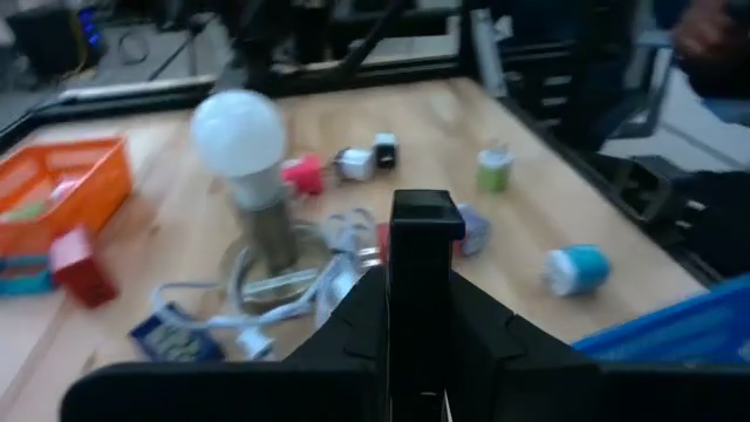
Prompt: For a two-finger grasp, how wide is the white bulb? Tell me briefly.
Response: Maybe 5.2cm.

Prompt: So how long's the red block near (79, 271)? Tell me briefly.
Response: It's about 6.5cm long.

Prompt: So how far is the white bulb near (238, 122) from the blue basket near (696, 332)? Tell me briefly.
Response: Around 28.8cm.

